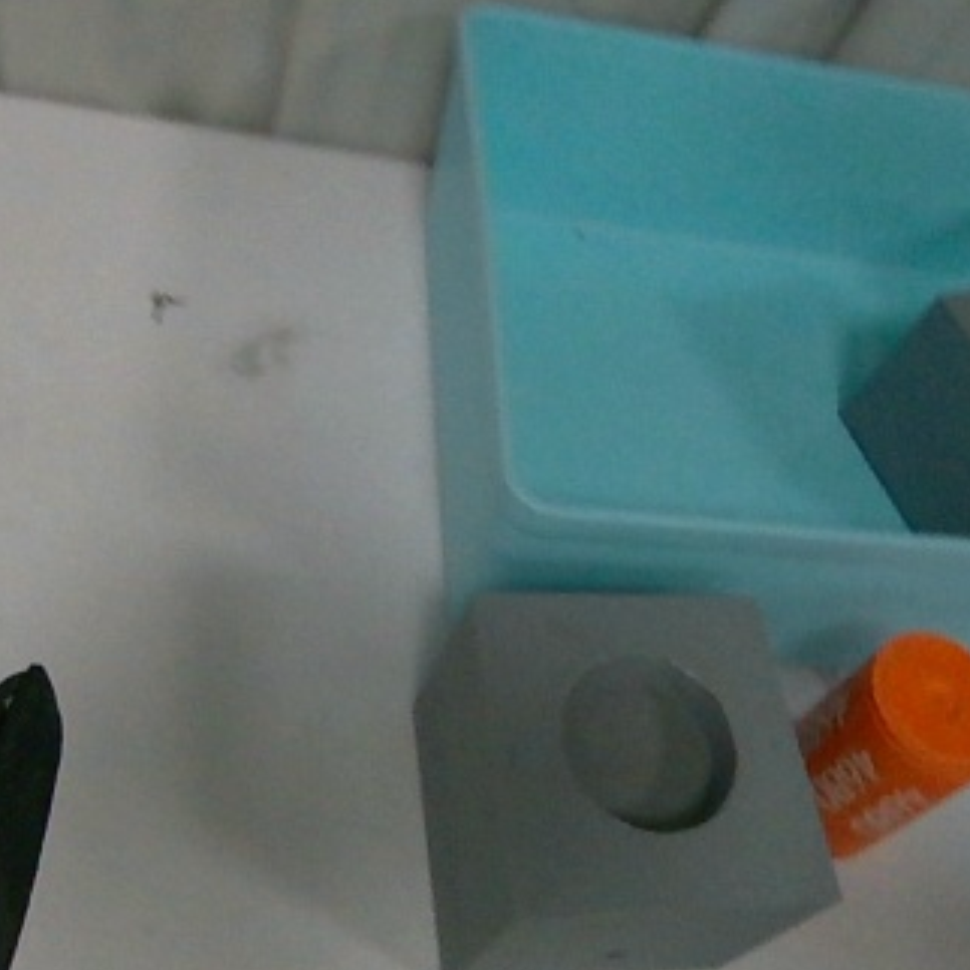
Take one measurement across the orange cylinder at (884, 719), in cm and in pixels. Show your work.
Physical size ~ 4.3 cm
Endpoints: (855, 673), (937, 802)
Size in pixels = sqrt((937 - 855)**2 + (802 - 673)**2) = 153 px
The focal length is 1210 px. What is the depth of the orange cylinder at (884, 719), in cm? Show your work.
Distance from the camera = focal length * physical size / size in pixels = 1210 * 4.3 / 153 = 34.0 cm
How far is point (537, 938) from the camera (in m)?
0.305
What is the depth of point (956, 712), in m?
0.349
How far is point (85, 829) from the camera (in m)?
0.357
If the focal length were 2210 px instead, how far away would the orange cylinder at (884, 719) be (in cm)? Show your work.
Distance from the camera = focal length * physical size / size in pixels = 2210 * 4.3 / 153 = 62.1 cm
